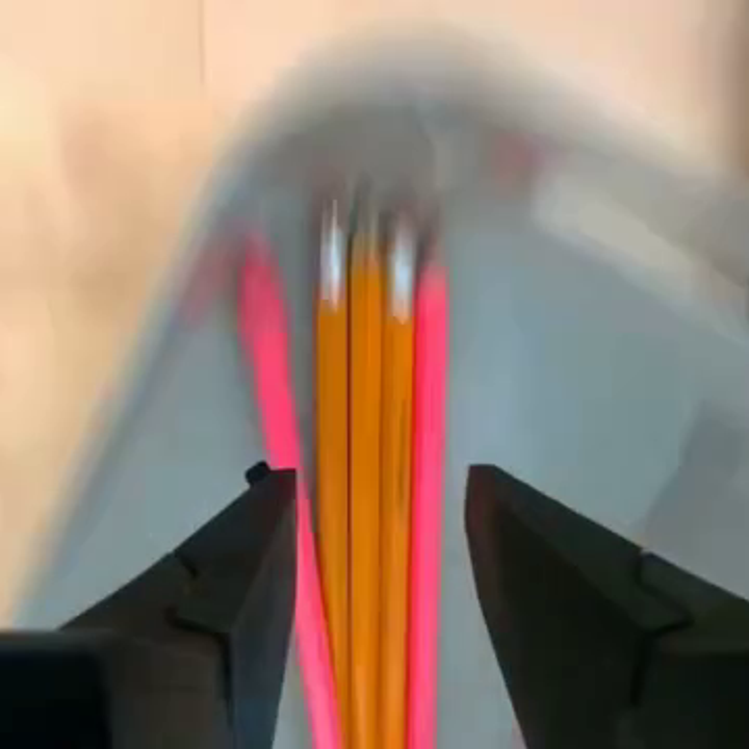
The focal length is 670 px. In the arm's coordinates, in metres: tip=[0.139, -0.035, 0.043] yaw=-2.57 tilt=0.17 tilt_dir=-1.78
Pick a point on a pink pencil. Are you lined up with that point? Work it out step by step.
Pink pencil: at (263, 321)
Spot straight below the gripper: (333, 404)
Offset right in the picture: about -0.017 m
Offset up in the picture: about 0.020 m
Picture right, in the arm's axes = (cos(yaw), sin(yaw)) = (cos(-2.57), sin(-2.57)) = (-0.841, -0.541)
Picture up, in the arm's axes = (-sin(yaw), cos(yaw)) = (0.541, -0.841)
Move = offset right * picture right + offset up * picture up = -0.017 * (-0.841, -0.541) + 0.020 * (0.541, -0.841) = (0.025, -0.008) m
Goal = tip + move = (0.139, -0.035) + (0.025, -0.008) = (0.164, -0.043) m
Distance to move = sqrt(0.025^2 + (-0.008)^2) = 0.026 m
Lined up (within 0.02 m)? 0.026 >= 0.02, so no
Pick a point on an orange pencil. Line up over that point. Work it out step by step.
Orange pencil: at (365, 252)
Spot straight below the gripper: (333, 404)
Offset right in the picture: about 0.007 m
Offset up in the picture: about 0.036 m
Picture right, in the arm's axes = (cos(yaw), sin(yaw)) = (cos(-2.57), sin(-2.57)) = (-0.841, -0.541)
Picture up, in the arm's axes = (-sin(yaw), cos(yaw)) = (0.541, -0.841)
Move = offset right * picture right + offset up * picture up = 0.007 * (-0.841, -0.541) + 0.036 * (0.541, -0.841) = (0.014, -0.034) m
Goal = tip + move = (0.139, -0.035) + (0.014, -0.034) = (0.153, -0.069) m
Distance to move = sqrt(0.014^2 + (-0.034)^2) = 0.037 m
Lined up before moving (within 0.02 m)? 0.037 >= 0.02, so no
